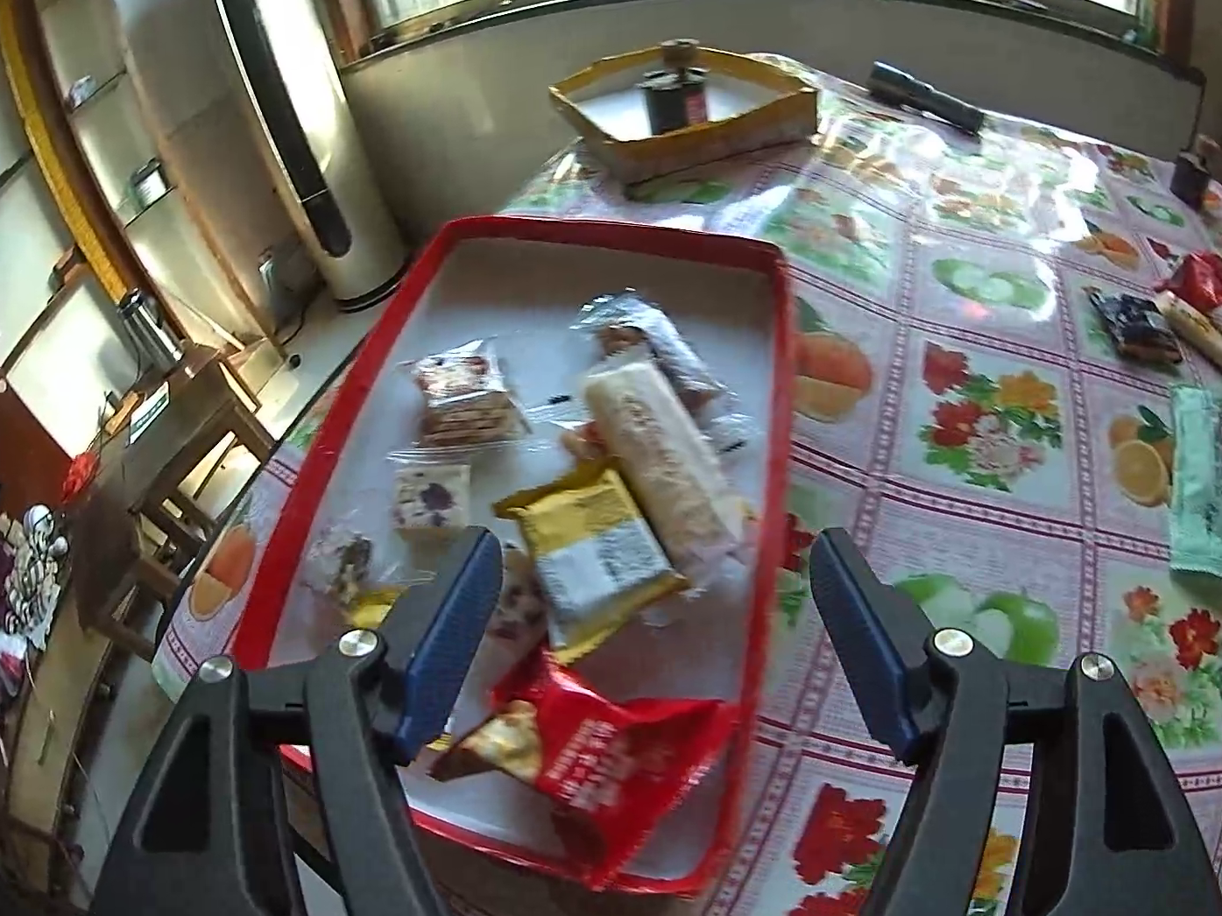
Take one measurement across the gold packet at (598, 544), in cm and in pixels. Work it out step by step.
True span ≈ 4.2 cm
Edges: (539, 580), (644, 517)
Span in pixels = √((644 - 539)² + (580 - 517)²) = 122 px
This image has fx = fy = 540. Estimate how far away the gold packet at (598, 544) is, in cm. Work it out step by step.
Distance = focal length · true span / span in pixels = 540 · 4.2 / 122 = 18.6 cm
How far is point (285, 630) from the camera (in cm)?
18.3
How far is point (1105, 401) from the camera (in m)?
0.244
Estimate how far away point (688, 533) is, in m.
0.184
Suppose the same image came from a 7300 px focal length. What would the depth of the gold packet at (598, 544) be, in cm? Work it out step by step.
Distance = focal length · true span / span in pixels = 7300 · 4.2 / 122 = 251.3 cm
